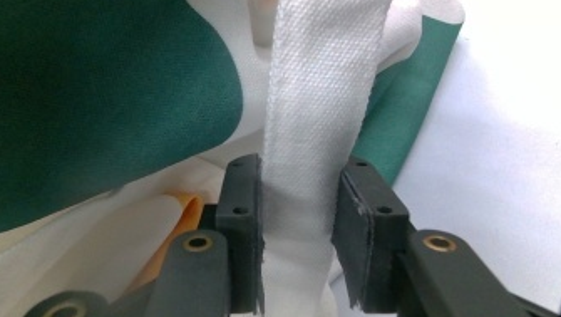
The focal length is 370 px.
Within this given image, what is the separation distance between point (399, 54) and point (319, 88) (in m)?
0.093

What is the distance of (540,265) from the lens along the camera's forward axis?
0.499 ft

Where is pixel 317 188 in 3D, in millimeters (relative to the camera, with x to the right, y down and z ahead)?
(10, 8, 97)

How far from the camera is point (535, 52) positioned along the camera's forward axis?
21.8 cm

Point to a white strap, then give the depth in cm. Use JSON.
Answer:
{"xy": [320, 88], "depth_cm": 8.6}

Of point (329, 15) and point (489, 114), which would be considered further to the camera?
point (489, 114)

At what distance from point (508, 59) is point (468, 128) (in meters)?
0.059

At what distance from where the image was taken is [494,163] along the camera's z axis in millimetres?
183

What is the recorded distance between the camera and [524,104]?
0.199 meters

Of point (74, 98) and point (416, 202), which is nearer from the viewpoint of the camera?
point (74, 98)

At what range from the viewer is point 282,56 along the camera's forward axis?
84mm

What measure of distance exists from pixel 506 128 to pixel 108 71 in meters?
0.190

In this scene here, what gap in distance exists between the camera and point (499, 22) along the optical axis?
241 mm

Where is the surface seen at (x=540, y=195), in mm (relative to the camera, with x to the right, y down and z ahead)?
(117, 17, 169)

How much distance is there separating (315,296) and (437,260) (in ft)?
0.214

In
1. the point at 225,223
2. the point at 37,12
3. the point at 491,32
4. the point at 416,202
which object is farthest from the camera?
the point at 491,32

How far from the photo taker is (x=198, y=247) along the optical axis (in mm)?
70

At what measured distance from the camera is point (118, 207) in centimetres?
12.3
